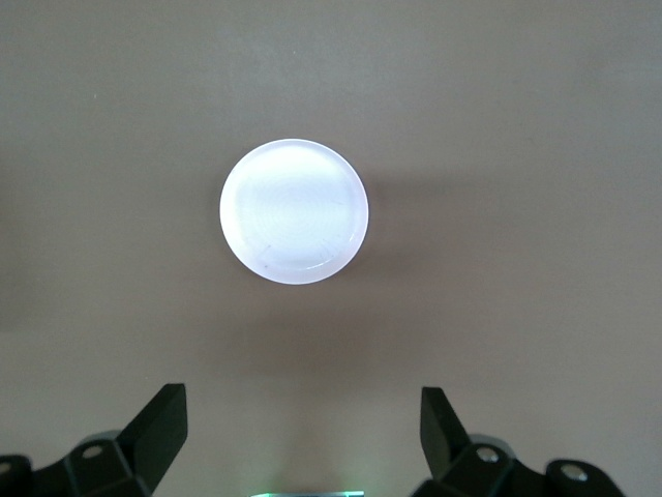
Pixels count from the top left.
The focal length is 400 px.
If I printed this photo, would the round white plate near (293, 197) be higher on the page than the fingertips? Yes.
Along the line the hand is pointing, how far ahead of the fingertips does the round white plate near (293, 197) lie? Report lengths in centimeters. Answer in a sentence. Only counting the approach direction, the round white plate near (293, 197) is forward of the fingertip plane by 35.5 cm.
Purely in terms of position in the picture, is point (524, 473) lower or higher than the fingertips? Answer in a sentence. In the picture, point (524, 473) appears lower than the fingertips.
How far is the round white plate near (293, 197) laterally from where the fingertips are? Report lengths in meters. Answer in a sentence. The lateral shift required before the jaws line up with the round white plate near (293, 197) is 0.037 m left.
